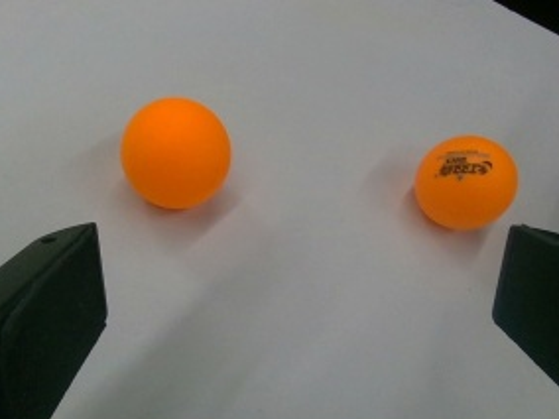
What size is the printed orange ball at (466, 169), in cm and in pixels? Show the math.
Actual size ≈ 3.8 cm
Edges: (466, 136), (466, 229)
Apparent size = 229 - 136 = 93 px
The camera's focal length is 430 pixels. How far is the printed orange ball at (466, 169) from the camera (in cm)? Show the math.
Depth = focal length * actual size / apparent size = 430 * 3.8 / 93 = 17.6 cm
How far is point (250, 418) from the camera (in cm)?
13.4
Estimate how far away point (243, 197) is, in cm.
17.9
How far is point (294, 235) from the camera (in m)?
0.175
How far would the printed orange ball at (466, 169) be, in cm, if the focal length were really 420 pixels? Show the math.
Depth = focal length * actual size / apparent size = 420 * 3.8 / 93 = 17.2 cm
